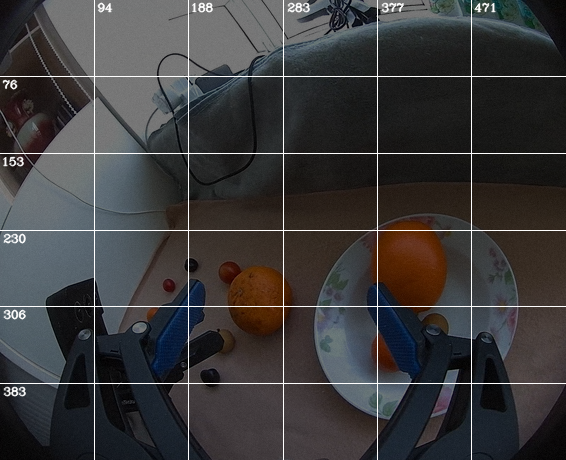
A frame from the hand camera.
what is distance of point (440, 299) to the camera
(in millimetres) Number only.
147
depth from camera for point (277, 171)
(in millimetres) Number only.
269
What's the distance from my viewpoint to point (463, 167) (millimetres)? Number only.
169
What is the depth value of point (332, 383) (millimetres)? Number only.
131
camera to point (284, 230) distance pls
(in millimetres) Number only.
302
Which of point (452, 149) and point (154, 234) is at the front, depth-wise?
point (452, 149)
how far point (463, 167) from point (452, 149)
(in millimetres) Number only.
29
